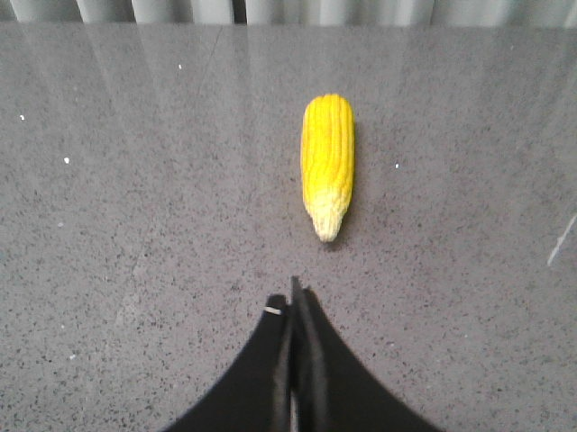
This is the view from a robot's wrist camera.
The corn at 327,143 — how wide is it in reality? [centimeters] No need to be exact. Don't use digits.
five centimetres
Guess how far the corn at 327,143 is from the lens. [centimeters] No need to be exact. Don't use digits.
forty centimetres
